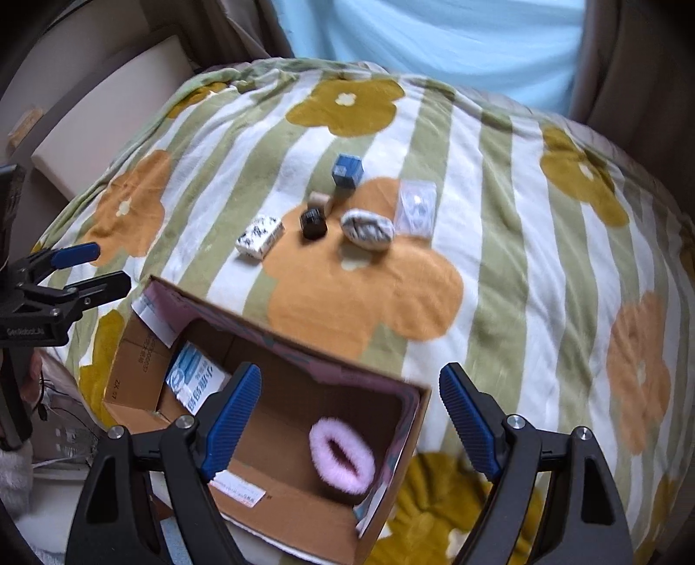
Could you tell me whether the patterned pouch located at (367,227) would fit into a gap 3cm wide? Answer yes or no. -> No
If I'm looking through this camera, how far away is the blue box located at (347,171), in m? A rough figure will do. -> 0.36m
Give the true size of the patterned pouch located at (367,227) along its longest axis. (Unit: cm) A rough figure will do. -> 7cm
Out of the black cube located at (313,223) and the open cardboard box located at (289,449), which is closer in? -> The open cardboard box
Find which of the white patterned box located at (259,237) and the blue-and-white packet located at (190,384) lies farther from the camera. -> The white patterned box
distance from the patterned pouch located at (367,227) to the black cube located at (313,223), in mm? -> 81mm
